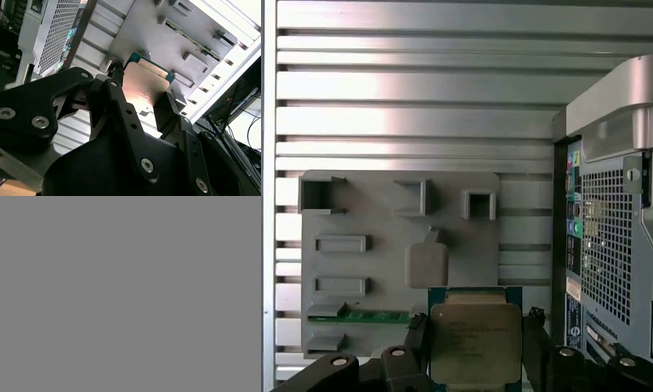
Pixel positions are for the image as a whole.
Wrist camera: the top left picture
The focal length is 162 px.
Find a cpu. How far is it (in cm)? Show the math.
Position in the image: (147, 84)
Opposite edges: (123, 74), (160, 96)
Size in pixels = sqrt((160 - 123)^2 + (96 - 74)^2) = 43 px
True size: about 4.2 cm
Distance = focal length * true size / size in pixels = 162 * 4.2 / 43 = 15.8 cm
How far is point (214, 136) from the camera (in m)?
1.12
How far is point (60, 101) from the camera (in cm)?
9.1
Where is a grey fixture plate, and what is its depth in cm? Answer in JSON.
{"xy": [147, 24], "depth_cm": 31.2}
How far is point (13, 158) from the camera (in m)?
0.06
